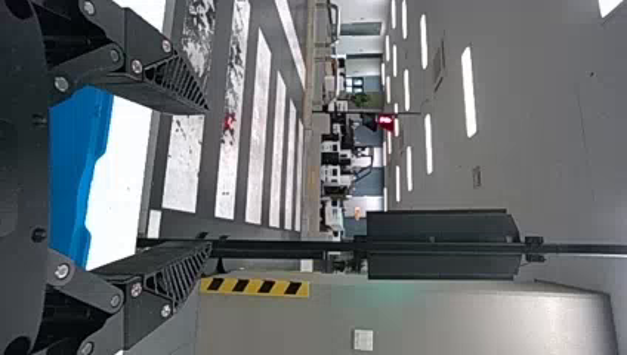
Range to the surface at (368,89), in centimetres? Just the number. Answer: 658.9
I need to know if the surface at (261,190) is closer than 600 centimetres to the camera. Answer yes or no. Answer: yes
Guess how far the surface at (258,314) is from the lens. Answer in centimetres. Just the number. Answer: 217.6
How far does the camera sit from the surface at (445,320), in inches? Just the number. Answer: 79.9
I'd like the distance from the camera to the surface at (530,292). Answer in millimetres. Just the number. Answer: 2040
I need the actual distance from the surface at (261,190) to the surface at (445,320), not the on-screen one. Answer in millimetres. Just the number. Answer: 2330
